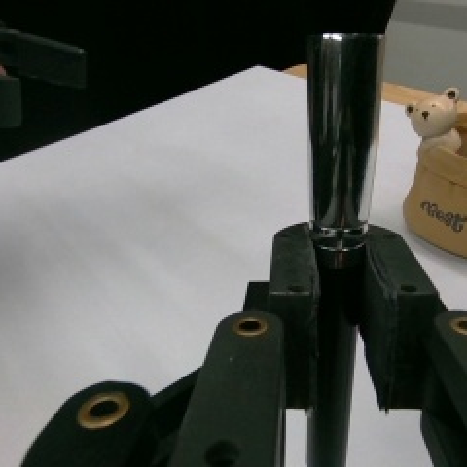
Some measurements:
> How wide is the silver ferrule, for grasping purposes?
1.1 cm or so.
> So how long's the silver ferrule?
3.8 cm.
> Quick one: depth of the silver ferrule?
Somewhere near 6.5 cm.
